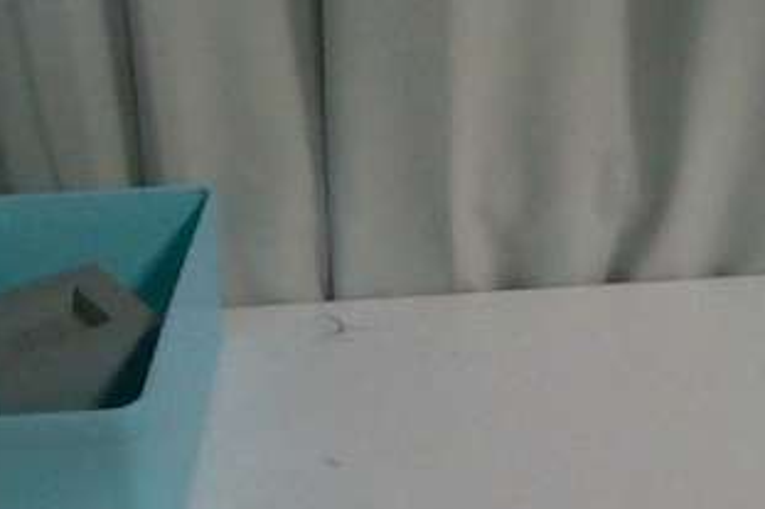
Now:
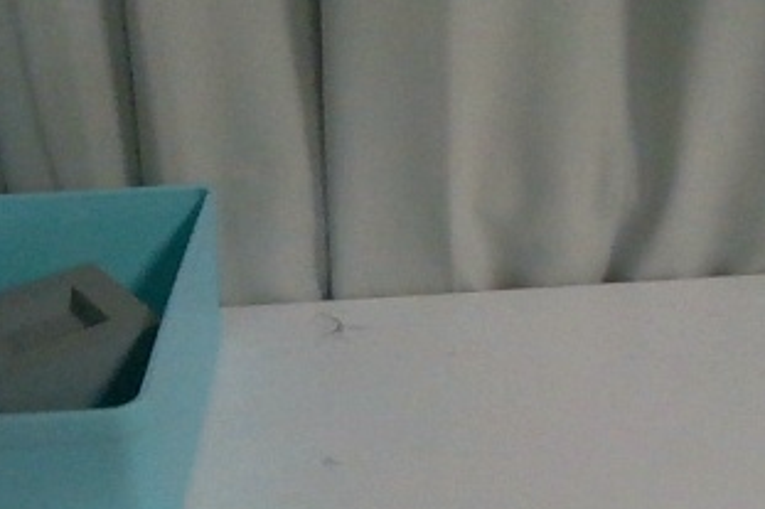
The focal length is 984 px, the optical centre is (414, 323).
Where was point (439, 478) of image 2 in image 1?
[440, 479]
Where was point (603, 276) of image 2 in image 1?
[606, 277]
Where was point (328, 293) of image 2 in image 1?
[330, 294]
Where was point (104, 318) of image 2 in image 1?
[106, 319]
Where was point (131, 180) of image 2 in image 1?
[133, 181]
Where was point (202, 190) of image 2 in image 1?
[204, 191]
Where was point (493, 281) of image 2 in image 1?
[495, 282]
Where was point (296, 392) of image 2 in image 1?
[298, 393]
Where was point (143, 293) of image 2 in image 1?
[145, 294]
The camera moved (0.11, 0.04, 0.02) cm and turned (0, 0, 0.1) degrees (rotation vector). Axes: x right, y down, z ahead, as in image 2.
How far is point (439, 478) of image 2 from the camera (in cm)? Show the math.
Match in image 1: (440, 479)
Lens distortion: small
Corrected for the turn = (440, 479) rotated by (0, 0, -0.1) degrees = (440, 479)
Parallax in x = 440 - 439 = 1 px, too small to triangulate
Depth by eye ≈ 50.9 cm
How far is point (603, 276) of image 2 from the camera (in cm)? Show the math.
Match in image 1: (606, 277)
Lens distortion: small
Corrected for the turn = (606, 277) rotated by (0, 0, -0.1) degrees = (606, 277)
Parallax in x = 606 - 603 = 3 px, too small to triangulate
Depth by eye ≈ 69.8 cm
